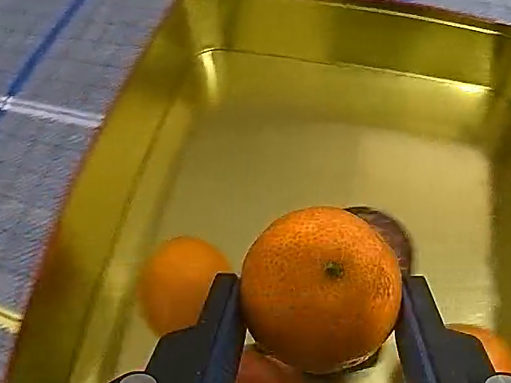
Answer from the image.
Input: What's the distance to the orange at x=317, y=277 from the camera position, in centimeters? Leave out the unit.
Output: 10
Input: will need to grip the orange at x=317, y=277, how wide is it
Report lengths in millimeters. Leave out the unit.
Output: 35
